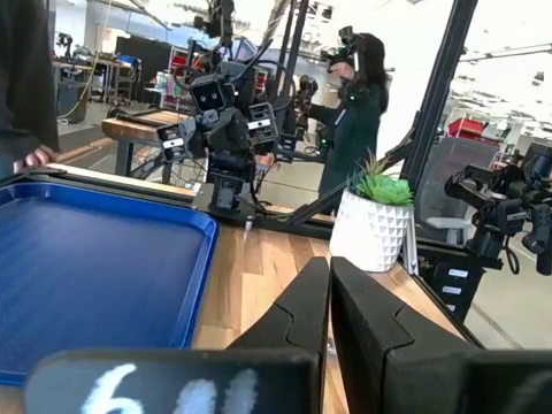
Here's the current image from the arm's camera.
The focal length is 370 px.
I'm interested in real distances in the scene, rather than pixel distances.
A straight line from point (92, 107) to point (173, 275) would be 4.63 m long.
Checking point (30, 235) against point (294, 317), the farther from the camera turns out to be point (30, 235).
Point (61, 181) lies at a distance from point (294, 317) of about 0.79 m.
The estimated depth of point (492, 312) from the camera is 2.53 m.
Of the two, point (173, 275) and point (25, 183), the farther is point (25, 183).
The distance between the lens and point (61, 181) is 0.73 m.
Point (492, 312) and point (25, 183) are 2.82 m apart.
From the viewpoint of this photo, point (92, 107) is 4.49 m away.
